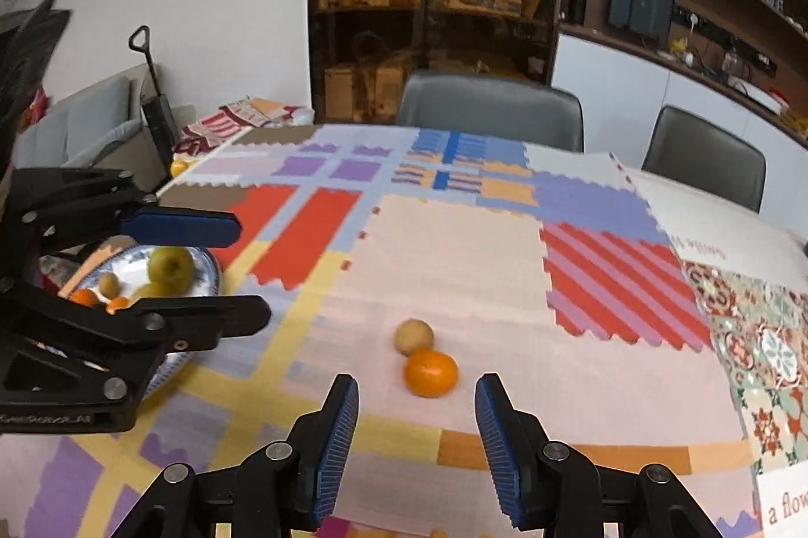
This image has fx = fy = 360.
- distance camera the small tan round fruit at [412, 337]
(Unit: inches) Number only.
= 9.6
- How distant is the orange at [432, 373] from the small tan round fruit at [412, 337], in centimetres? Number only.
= 3.3
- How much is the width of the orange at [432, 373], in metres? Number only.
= 0.035
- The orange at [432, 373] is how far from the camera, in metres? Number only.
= 0.220
